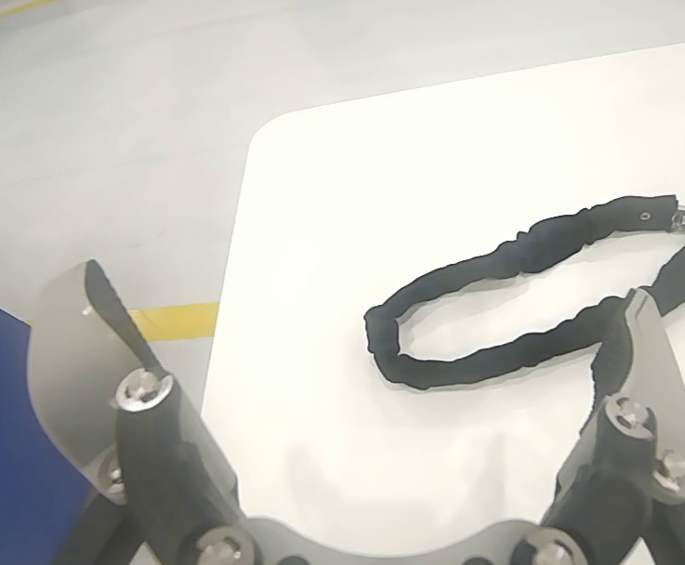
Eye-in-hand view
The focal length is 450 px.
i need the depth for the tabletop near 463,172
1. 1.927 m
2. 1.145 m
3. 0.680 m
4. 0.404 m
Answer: 4
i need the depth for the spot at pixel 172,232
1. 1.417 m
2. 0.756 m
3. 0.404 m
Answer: 1
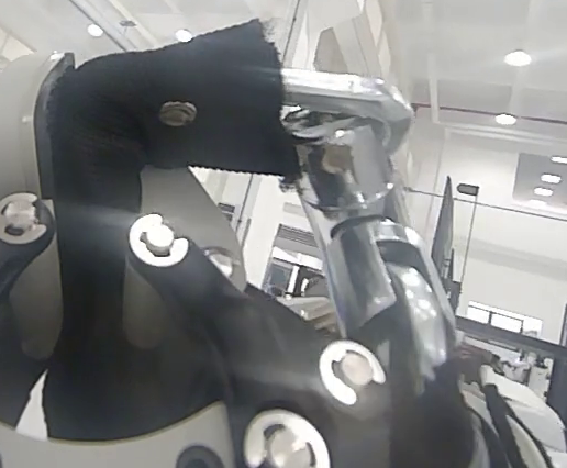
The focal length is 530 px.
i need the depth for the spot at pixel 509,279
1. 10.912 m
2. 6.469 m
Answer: 1
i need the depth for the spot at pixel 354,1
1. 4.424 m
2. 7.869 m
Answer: 2
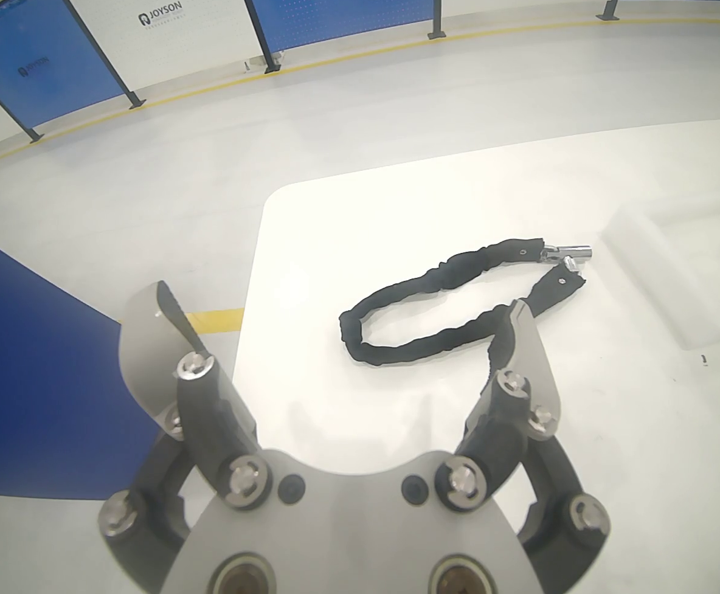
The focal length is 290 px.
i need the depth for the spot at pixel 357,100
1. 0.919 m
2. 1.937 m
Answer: 2
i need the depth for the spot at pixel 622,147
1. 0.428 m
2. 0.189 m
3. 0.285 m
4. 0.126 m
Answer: 1
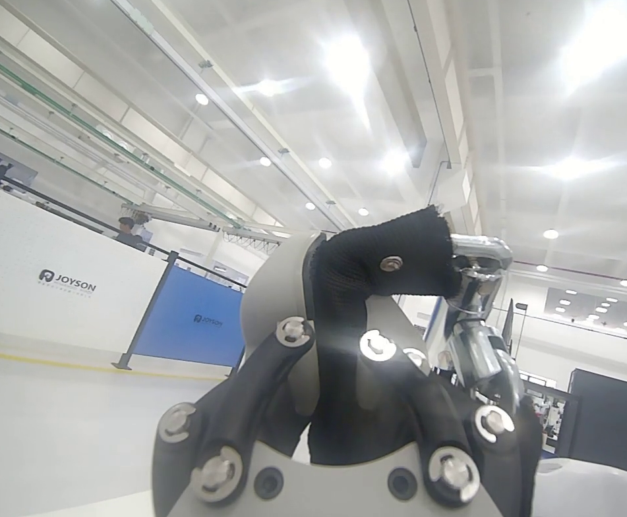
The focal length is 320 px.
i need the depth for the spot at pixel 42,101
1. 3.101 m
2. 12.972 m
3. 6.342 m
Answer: 3
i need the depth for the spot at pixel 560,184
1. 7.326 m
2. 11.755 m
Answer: 1
